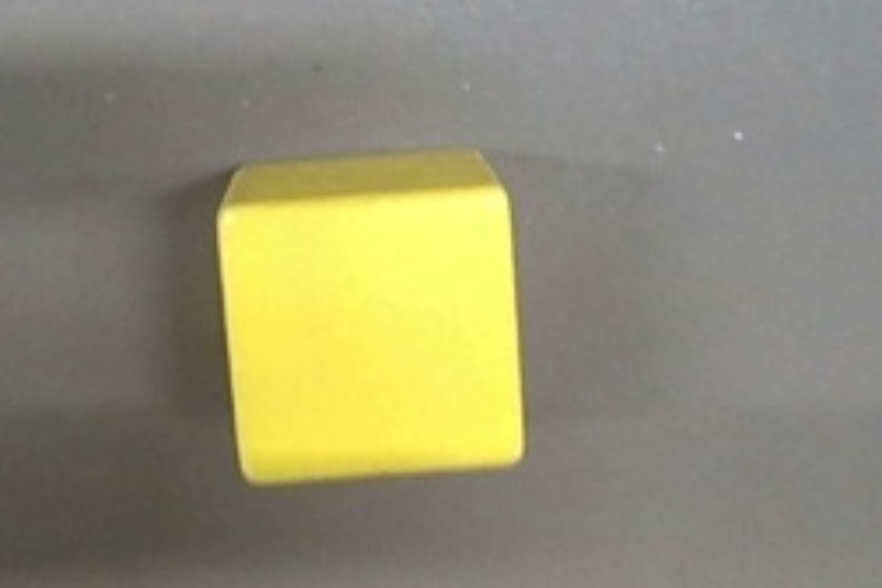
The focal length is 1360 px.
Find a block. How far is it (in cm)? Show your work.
Location: (372, 313)
Edges: (226, 328), (516, 306)
Size in pixels = sqrt((516 - 226)**2 + (328 - 306)**2) = 291 px
Actual size ~ 4.8 cm
Depth = focal length * actual size / size in pixels = 1360 * 4.8 / 291 = 22.4 cm
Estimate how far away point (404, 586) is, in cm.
28.6
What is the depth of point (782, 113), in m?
0.270
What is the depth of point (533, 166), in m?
0.272
